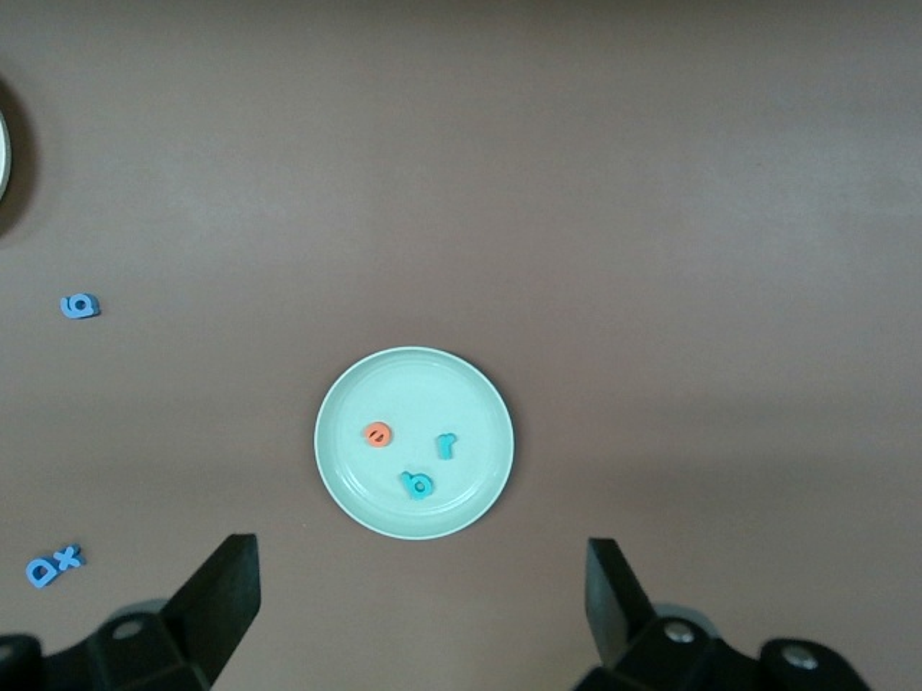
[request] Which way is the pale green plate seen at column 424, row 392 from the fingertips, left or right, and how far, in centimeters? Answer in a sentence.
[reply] The horizontal offset in the image from the tool tip to the pale green plate seen at column 424, row 392 is 2.6 centimeters to the left.
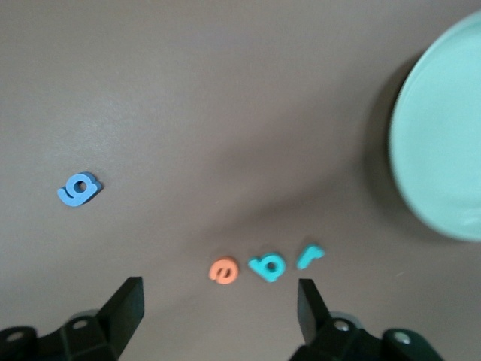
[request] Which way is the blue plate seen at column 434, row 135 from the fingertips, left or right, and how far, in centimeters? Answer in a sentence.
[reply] The horizontal offset in the image from the tool tip to the blue plate seen at column 434, row 135 is 19.1 centimeters to the right.
